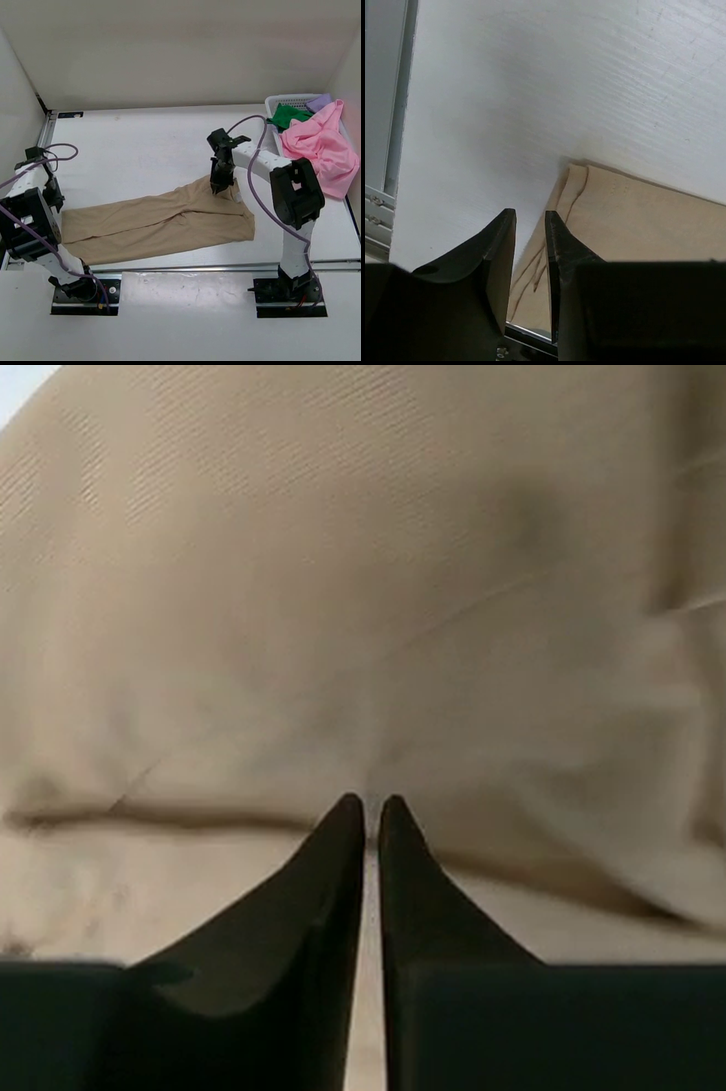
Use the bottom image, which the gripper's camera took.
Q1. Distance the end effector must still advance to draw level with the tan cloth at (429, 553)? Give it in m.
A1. 0.017 m.

